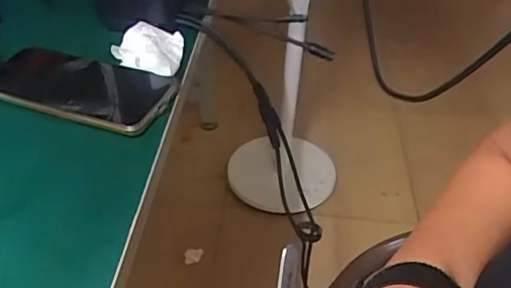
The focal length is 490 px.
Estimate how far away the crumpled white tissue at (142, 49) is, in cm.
44.2
